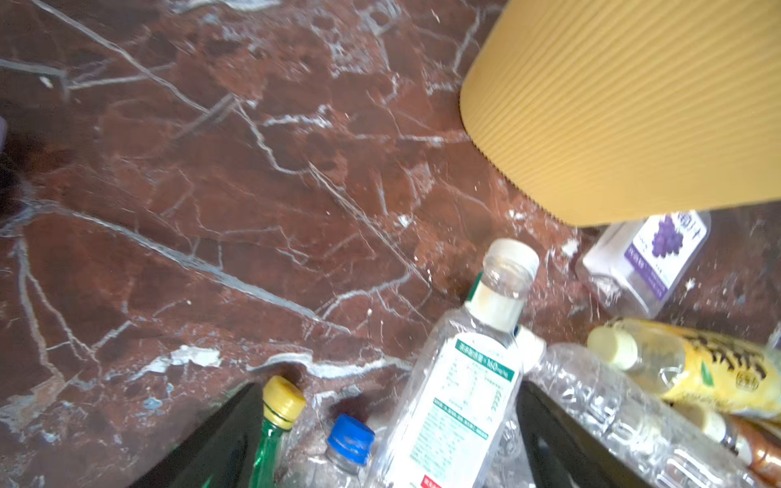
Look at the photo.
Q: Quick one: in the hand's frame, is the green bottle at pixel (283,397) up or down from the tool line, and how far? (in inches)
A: 3.0 inches down
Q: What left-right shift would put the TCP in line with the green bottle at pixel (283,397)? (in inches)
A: 2.7 inches left
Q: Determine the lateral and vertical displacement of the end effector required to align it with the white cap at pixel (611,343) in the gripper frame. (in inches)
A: 7.3 inches right, 3.2 inches down
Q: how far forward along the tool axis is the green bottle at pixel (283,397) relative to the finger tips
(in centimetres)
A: ~5.7 centimetres
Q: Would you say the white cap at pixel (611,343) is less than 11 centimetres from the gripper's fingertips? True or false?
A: false
